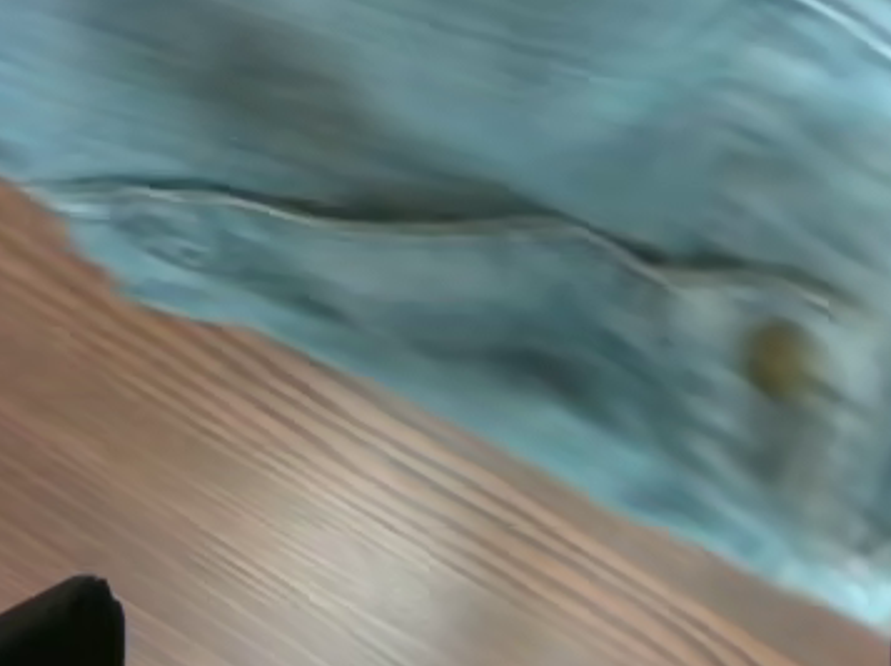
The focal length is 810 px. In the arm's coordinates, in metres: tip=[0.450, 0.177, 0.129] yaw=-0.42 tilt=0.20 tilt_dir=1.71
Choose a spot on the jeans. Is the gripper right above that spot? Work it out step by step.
Jeans: pixel (582, 185)
Going straight down, the gripper lands at: (561, 324)
Gap right in the image ≈ 0.004 m
Gap up in the image ≈ 0.037 m
Image right, in the arm's axes = (cos(yaw), sin(yaw)) = (cos(-0.42), sin(-0.42)) = (0.913, -0.408)
Image up, in the arm's axes = (-sin(yaw), cos(yaw)) = (0.408, 0.913)
Move = gap right × image right + gap up × image up = 0.004 × (0.913, -0.408) + 0.037 × (0.408, 0.913) = (0.019, 0.032) m
Goal = tip + move = (0.450, 0.177) + (0.019, 0.032) = (0.469, 0.209) m
Distance to move = √(0.019² + 0.032²) = 0.037 m
Lined up (within 0.02 m)? 0.037 ≥ 0.02, so no
